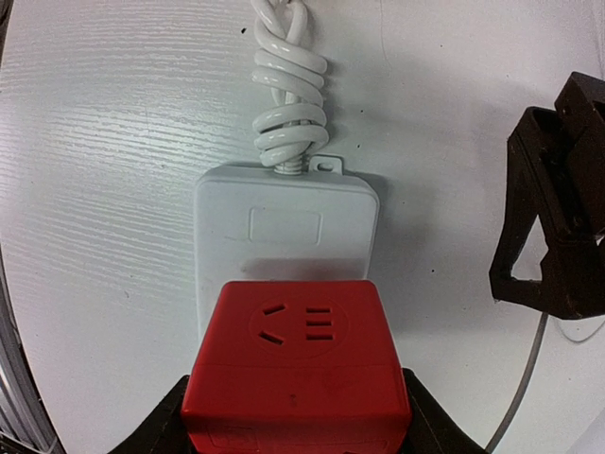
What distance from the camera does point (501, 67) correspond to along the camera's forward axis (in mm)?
139

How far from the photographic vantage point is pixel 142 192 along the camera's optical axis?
0.156m

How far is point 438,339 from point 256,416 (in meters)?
0.166

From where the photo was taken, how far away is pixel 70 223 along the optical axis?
0.526 feet

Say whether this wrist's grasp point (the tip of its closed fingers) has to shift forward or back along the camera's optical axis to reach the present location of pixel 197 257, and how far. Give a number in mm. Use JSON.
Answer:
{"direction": "forward", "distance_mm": 46}

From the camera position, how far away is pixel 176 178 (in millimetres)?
155

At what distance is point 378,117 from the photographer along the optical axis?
148 mm

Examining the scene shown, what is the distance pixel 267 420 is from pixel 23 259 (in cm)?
20.7

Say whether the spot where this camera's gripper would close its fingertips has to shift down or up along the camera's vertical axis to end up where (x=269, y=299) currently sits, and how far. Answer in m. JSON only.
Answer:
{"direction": "up", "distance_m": 0.028}

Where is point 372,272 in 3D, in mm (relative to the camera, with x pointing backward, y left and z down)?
(-175, -42, 25)

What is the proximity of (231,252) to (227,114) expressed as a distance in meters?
0.065

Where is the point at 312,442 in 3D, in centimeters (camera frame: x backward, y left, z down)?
(-6.8, -0.4, 5.3)

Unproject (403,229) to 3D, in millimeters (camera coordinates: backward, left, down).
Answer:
(-167, -57, 1)

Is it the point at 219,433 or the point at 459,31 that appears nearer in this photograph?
the point at 219,433

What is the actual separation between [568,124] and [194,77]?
153 millimetres

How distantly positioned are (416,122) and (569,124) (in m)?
0.084

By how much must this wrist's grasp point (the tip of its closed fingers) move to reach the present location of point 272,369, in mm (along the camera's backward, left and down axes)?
(13, 5, -15)

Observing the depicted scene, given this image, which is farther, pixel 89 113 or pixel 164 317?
pixel 164 317

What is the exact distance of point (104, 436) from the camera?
22.7cm

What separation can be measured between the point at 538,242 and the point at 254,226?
0.182 metres

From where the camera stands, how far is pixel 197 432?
68 mm

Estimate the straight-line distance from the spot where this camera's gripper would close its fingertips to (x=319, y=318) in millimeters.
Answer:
26

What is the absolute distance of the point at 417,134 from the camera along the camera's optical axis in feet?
0.495

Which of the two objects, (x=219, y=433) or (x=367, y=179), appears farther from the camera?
(x=367, y=179)

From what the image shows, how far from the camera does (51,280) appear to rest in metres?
0.172
